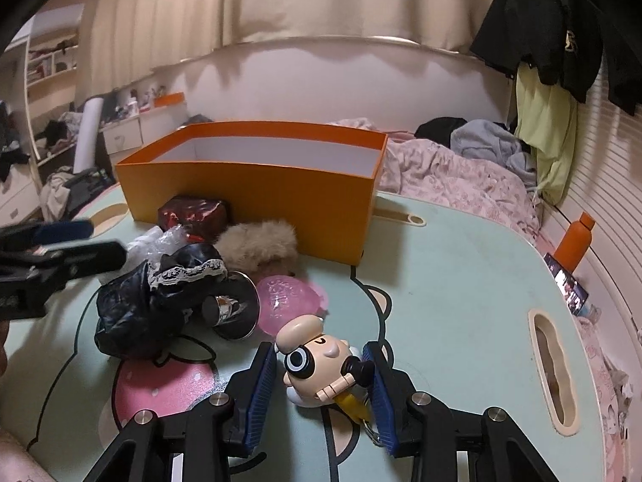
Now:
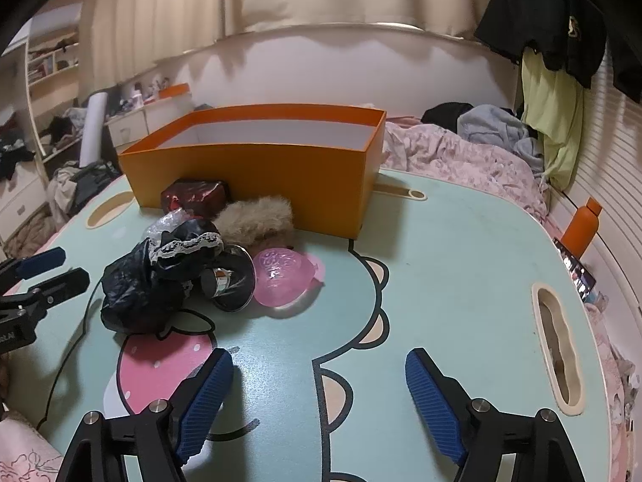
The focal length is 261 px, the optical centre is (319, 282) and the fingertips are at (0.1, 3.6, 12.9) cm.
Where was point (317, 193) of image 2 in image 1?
[321, 219]
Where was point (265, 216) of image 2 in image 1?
[270, 241]
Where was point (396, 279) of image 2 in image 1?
[399, 309]
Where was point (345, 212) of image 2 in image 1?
[349, 239]
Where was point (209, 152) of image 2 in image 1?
[210, 169]
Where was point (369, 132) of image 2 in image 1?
[375, 157]
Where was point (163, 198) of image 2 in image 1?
[161, 215]
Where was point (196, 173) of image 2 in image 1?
[195, 191]
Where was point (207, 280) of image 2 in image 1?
[208, 307]
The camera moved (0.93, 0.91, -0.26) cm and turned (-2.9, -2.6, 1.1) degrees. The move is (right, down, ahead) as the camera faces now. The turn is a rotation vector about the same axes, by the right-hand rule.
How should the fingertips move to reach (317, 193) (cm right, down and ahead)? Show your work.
In image 1: (321, 219)
Lens distortion: small
With the camera's turn undone = (321, 219) rotated by (2.9, 2.6, -1.1) degrees = (332, 205)
Disparity in x = 332 − 317 = 15 px
Pixels from centre = 332 − 319 = 13 px
Depth = (focal length × move right − pixels from centre × move ahead) / disparity = (261 × 0.93 − 13 × (-0.26)) / 15 = (242.73 − (-3.38)) / 15 = 246.11 / 15 = 16.4 cm
Right of the camera ≈ -0.1 cm
Down from the camera ≈ -5.8 cm
Offset = (right, down, depth) − fingertips = (-0.1, -5.8, 16.4) − (0.1, 3.6, 12.9) = (-0.2, -9.4, 3.5) cm
Between the fingers? no
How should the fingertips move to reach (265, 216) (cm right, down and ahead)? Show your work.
In image 1: (270, 241)
Lens distortion: small
With the camera's turn undone = (270, 241) rotated by (2.9, 2.6, -1.1) degrees = (281, 229)
Disparity in x = 281 − 265 = 16 px
Pixels from centre = 281 − 319 = -38 px
Depth = (focal length × move right − pixels from centre × move ahead) / disparity = (261 × 0.93 − (-38) × (-0.26)) / 16 = (242.73 − 9.88) / 16 = 232.85 / 16 = 14.6 cm
Right of the camera = (x − centre x) × depth / focal length = (265 − 319) × 14.6 / 261 = -3.0 cm
Down from the camera = (y − centre y) × depth / focal length = (216 − 282) × 14.6 / 261 = -3.7 cm
Offset = (right, down, depth) − fingertips = (-3.0, -3.7, 14.6) − (0.1, 3.6, 12.9) = (-3.1, -7.3, 1.7) cm
Between the fingers? no
